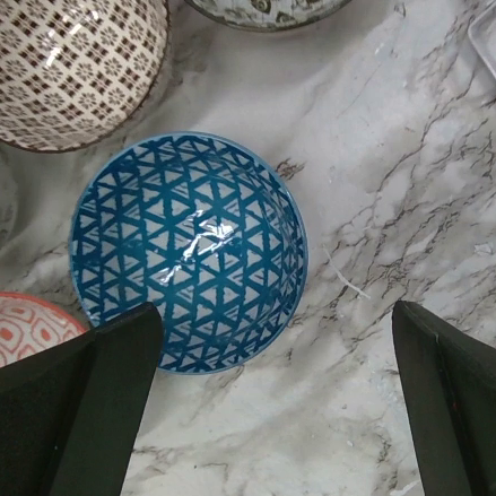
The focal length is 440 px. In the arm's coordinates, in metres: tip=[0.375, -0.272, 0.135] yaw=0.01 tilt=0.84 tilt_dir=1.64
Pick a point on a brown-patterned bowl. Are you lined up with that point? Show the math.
Brown-patterned bowl: pixel (262, 5)
Where the gripper would land if lowered vertically: (290, 290)
Error right in the image ≈ -0.017 m
Error up in the image ≈ 0.153 m
Image right, in the arm's axes = (cos(yaw), sin(yaw)) = (cos(0.01), sin(0.01)) = (1.000, 0.010)
Image up, in the arm's axes = (-sin(yaw), cos(yaw)) = (-0.010, 1.000)
Move = error right × image right + error up × image up = -0.017 × (1.000, 0.010) + 0.153 × (-0.010, 1.000) = (-0.019, 0.153) m
Goal = tip + move = (0.375, -0.272) + (-0.019, 0.153) = (0.356, -0.119) m
Length of the move = √((-0.019)² + 0.153²) = 0.154 m
Lined up (within 0.02 m)? 0.154 ≥ 0.02, so no
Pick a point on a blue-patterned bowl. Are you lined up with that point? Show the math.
Blue-patterned bowl: pixel (186, 227)
Where the gripper would land if lowered vertically: (290, 290)
Error right in the image ≈ -0.063 m
Error up in the image ≈ 0.031 m
Image right, in the arm's axes = (cos(yaw), sin(yaw)) = (cos(0.01), sin(0.01)) = (1.000, 0.010)
Image up, in the arm's axes = (-sin(yaw), cos(yaw)) = (-0.010, 1.000)
Move = error right × image right + error up × image up = -0.063 × (1.000, 0.010) + 0.031 × (-0.010, 1.000) = (-0.063, 0.030) m
Goal = tip + move = (0.375, -0.272) + (-0.063, 0.030) = (0.312, -0.242) m
Length of the move = √((-0.063)² + 0.030²) = 0.070 m
Lined up (within 0.02 m)? 0.070 ≥ 0.02, so no
